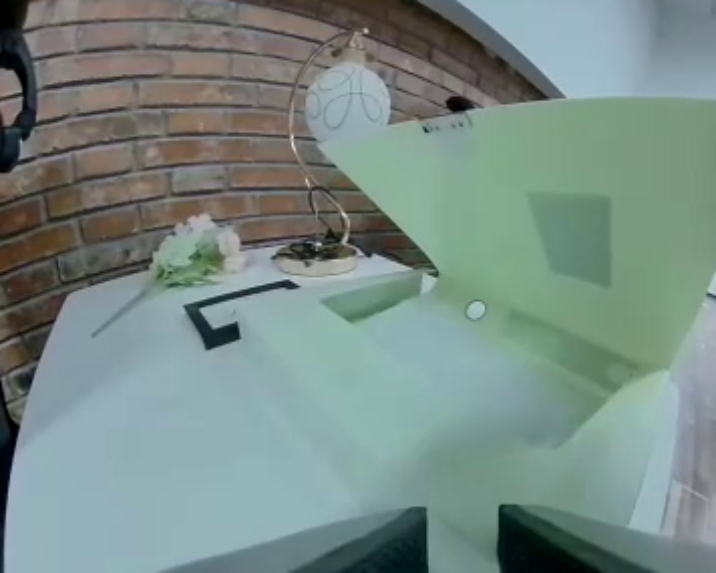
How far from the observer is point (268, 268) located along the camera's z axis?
1.900ft

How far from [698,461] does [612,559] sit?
68.20 inches

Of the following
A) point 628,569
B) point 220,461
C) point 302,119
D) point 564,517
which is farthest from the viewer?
point 302,119

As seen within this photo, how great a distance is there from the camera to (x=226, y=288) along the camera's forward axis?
0.481 m

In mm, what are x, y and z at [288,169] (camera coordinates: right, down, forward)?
(-168, -274, 752)

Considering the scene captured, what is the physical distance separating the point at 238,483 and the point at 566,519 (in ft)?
0.605

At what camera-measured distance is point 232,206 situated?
703 mm

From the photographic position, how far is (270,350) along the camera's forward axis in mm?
223

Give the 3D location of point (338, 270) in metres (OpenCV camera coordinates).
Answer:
(-0.033, -0.028, 0.551)

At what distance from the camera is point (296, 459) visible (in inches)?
7.20

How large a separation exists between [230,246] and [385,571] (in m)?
0.545

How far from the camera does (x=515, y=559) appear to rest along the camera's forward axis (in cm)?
6.3

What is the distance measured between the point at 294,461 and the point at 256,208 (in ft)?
2.146

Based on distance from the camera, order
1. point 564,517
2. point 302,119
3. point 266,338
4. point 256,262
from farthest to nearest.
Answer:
1. point 302,119
2. point 256,262
3. point 266,338
4. point 564,517

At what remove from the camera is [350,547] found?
0.069m

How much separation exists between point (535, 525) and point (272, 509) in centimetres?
14.9

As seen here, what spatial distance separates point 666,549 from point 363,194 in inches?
36.26

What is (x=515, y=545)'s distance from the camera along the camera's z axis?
6.4cm

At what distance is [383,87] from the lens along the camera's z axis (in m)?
0.465

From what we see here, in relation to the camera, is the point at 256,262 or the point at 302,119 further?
the point at 302,119

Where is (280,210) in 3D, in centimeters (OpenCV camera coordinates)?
(-18.6, -18.3, 77.0)

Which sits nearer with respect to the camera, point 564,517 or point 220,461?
point 564,517
